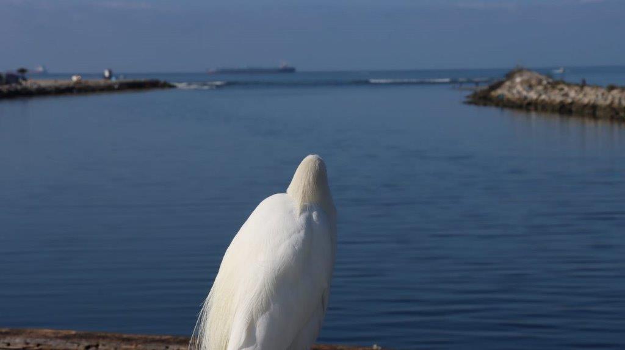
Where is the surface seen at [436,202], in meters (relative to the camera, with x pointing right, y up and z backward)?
(1.71, -0.38, -12.64)

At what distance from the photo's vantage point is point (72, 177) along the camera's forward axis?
15922 millimetres

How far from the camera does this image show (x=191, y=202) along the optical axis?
41.3 ft

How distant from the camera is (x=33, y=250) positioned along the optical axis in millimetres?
9594

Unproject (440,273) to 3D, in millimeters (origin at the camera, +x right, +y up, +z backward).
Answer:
(1185, -913, -8477)

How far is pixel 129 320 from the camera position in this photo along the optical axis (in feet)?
23.0

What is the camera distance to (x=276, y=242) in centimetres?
379

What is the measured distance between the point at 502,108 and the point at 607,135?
16514 millimetres

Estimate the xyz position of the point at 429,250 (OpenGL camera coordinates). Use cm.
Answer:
(122, -79, -949)

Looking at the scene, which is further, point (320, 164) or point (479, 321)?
point (479, 321)

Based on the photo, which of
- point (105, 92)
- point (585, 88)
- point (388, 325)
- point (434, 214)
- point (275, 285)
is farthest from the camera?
point (105, 92)

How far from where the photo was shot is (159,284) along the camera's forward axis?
8.11 metres

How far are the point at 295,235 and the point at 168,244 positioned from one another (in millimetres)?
6150

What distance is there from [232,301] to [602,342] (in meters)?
3.71

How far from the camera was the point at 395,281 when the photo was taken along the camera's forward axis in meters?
8.21

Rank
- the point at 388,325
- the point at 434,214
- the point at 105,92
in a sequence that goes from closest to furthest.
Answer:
the point at 388,325
the point at 434,214
the point at 105,92

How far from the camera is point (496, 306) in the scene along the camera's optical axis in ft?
24.3

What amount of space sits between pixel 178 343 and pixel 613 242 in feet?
21.2

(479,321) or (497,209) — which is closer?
(479,321)

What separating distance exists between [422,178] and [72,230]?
6631mm

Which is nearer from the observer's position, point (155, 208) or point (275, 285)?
point (275, 285)

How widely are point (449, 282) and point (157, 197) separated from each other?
20.1 ft

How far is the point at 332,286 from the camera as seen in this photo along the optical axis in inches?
316
